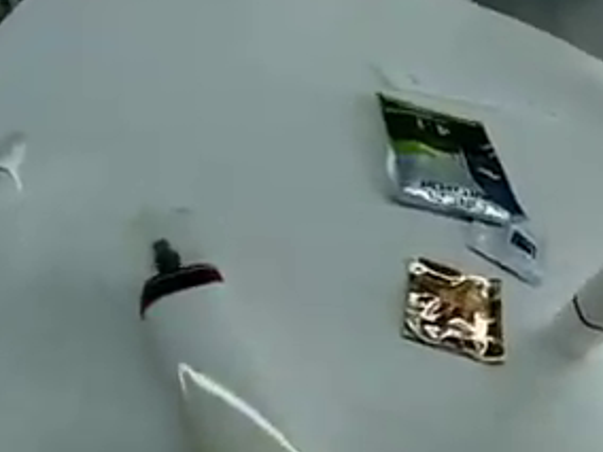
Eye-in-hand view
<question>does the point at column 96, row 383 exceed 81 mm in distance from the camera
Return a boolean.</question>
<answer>True</answer>
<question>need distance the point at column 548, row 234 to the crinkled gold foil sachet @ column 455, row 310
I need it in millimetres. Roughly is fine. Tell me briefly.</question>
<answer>About 147 mm apart.</answer>
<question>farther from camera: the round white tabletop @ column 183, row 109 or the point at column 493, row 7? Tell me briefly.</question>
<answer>The point at column 493, row 7.</answer>
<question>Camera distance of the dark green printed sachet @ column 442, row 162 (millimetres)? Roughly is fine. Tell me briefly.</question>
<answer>355 mm.</answer>
